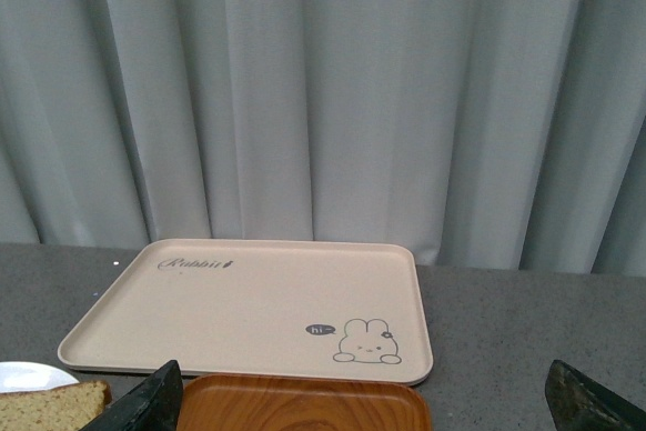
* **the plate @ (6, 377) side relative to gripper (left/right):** Left.
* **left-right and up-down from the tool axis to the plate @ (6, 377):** Left by 29.9 cm / down by 21.7 cm.
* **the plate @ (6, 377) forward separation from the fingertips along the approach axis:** 22.5 cm.
